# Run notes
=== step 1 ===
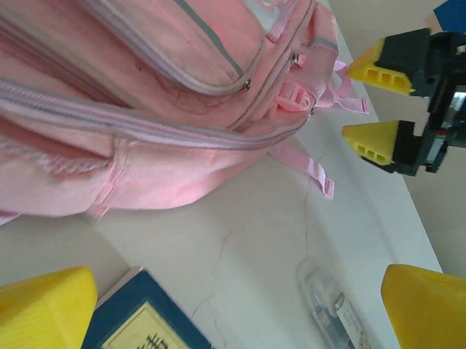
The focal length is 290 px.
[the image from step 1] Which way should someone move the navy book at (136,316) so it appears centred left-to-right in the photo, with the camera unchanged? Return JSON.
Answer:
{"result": "right"}
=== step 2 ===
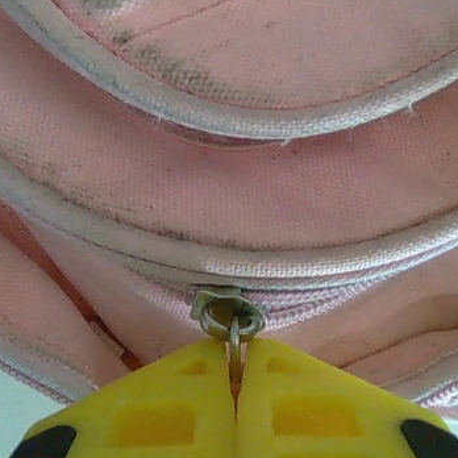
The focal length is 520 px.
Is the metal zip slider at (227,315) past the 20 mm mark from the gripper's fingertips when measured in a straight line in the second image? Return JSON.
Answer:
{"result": false}
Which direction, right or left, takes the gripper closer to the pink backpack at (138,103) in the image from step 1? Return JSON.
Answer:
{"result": "left"}
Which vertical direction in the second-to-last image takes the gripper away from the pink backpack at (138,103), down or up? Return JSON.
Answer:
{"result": "down"}
